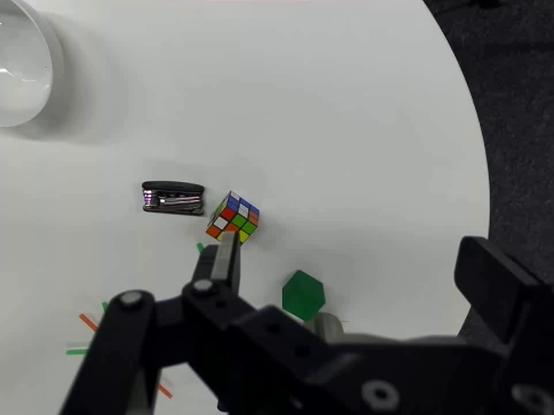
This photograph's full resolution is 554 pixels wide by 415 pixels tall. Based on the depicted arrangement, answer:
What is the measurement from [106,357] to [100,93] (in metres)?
0.54

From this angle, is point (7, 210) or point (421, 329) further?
point (421, 329)

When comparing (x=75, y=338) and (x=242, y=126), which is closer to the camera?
(x=242, y=126)

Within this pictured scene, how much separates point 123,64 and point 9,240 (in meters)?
0.34

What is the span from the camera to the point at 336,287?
694 mm

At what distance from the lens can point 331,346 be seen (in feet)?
0.28

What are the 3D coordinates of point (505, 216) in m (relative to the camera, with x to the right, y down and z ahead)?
(0.776, 0.030, 1.451)

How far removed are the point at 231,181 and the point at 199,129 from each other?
8.7 cm

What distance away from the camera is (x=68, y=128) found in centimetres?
57.6

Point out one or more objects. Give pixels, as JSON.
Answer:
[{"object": "bottle", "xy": [325, 328]}]

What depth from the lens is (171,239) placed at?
657mm

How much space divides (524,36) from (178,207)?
113.3 centimetres

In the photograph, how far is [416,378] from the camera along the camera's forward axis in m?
0.08

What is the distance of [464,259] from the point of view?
6.36 inches

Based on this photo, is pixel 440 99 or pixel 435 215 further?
pixel 435 215

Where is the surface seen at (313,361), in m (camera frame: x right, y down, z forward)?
(0.007, 0.030, 0.082)

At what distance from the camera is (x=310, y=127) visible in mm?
576

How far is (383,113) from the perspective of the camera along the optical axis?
56.4 cm
